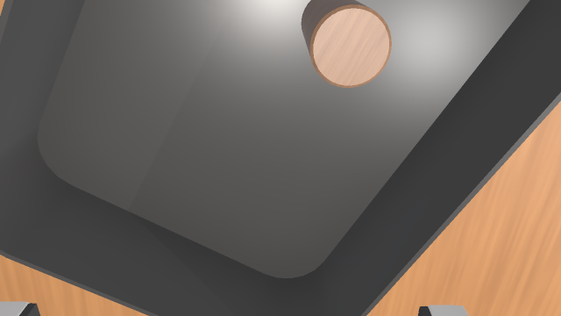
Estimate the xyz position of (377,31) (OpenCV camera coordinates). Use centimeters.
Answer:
(3.4, -4.4, 14.8)

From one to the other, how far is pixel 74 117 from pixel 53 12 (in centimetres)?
6.7

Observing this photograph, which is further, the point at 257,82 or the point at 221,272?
the point at 221,272

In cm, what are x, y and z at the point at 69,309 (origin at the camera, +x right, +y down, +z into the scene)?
(-14.8, 10.6, 29.7)

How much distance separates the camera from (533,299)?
29.4cm

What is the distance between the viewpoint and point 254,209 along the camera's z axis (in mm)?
259

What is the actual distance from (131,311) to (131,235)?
8.5 centimetres

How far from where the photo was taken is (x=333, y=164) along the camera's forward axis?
24.6 centimetres

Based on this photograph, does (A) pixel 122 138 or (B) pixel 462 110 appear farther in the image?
(A) pixel 122 138

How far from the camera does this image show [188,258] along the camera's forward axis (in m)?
0.253

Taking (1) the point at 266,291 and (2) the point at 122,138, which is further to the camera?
(1) the point at 266,291

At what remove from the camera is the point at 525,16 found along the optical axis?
0.672ft

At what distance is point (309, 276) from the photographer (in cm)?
27.7

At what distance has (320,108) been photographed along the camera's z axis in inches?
9.10

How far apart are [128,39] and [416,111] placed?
0.515 feet

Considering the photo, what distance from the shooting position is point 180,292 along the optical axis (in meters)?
0.228

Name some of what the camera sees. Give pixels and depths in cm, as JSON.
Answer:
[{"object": "bin", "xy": [253, 146], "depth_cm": 24.1}, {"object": "cylinder", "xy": [345, 41], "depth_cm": 14.9}]

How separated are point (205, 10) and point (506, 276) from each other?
0.835ft
